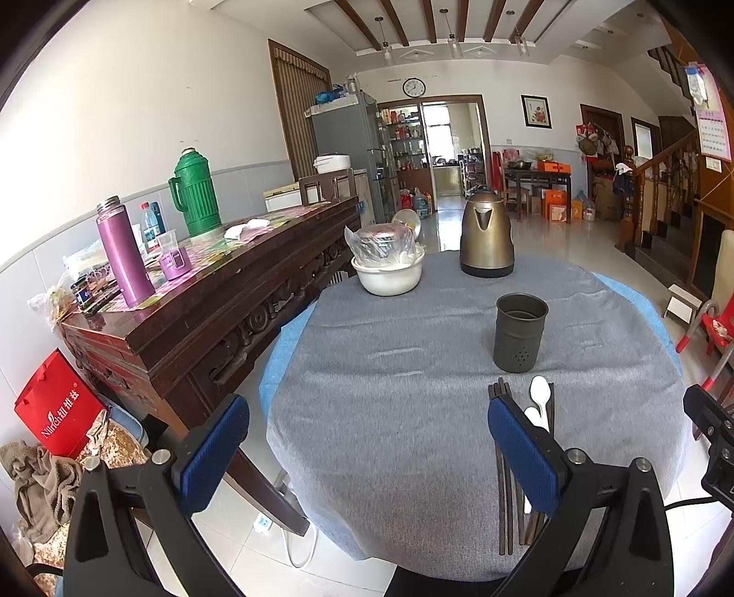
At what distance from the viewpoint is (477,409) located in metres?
0.359

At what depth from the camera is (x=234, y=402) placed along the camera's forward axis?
0.327 ft

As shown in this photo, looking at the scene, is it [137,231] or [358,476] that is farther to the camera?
[137,231]

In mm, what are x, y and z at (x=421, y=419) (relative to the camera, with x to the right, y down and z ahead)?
(76, 143, 365)

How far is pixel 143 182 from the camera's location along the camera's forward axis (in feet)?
3.213

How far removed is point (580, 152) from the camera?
3.020m

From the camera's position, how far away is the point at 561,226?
2972mm

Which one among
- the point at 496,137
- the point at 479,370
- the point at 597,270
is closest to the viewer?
the point at 479,370

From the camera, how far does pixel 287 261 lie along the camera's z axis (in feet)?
2.093

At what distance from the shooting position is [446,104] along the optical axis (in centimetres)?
345.0

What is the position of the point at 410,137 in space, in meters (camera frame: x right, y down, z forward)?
(0.725, -2.893, 3.898)

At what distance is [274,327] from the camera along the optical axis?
0.602m

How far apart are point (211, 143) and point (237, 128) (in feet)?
1.083

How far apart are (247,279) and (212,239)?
456 mm

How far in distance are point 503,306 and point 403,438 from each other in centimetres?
25.2

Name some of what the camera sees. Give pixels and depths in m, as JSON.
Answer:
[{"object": "spoon", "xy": [540, 397], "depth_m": 0.344}, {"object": "wooden sideboard", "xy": [207, 294], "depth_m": 0.409}, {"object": "chopsticks", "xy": [505, 505], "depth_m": 0.228}]

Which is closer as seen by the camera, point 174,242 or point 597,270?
point 174,242

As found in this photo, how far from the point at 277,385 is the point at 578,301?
67.8 cm
